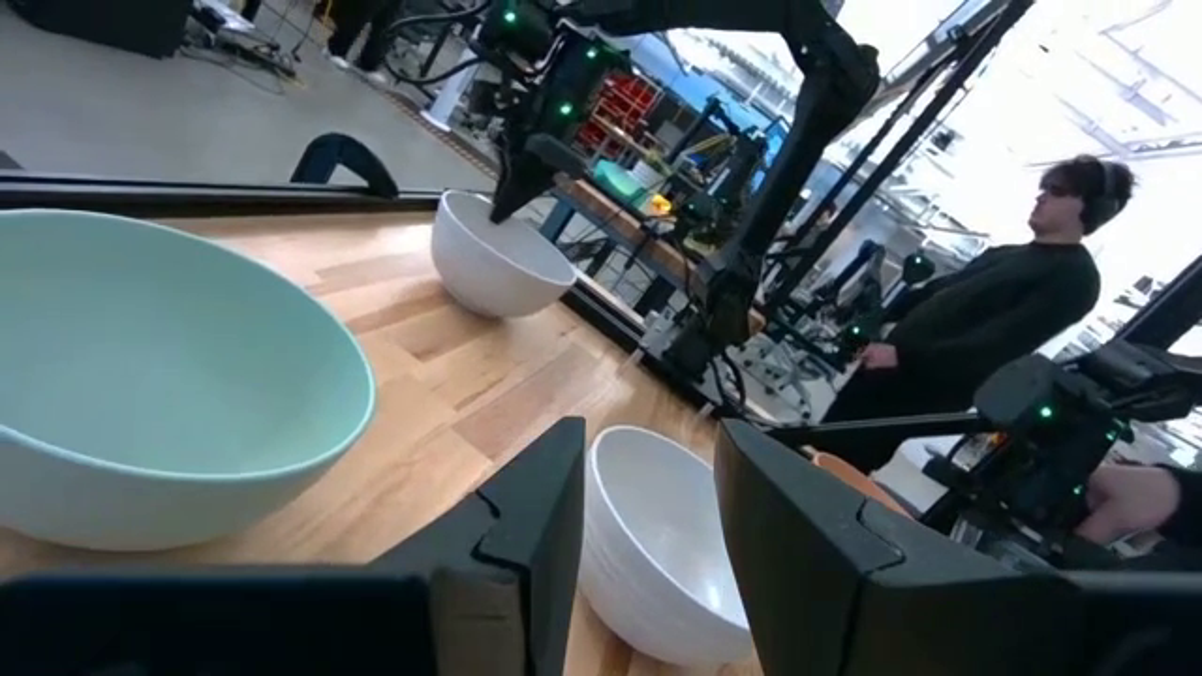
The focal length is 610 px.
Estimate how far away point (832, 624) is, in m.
0.066
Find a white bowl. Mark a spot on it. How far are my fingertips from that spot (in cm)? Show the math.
Where the fingertips would meet: pixel (661, 449), depth ≈ 11.0 cm
White bowl: pixel (508, 273), depth ≈ 56.4 cm
Forward = object depth - fingertip depth = 56.4 - 11.0 = 45.4 cm
Right of the fingertips ≈ -10.0 cm
Down from the fingertips ≈ -8.4 cm
Straight-line distance = √(forward² + right² + down²) = √(45.4² + (-10.0)² + (-8.4)²) = 47.2 cm
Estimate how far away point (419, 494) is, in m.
0.340
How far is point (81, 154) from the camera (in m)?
1.982
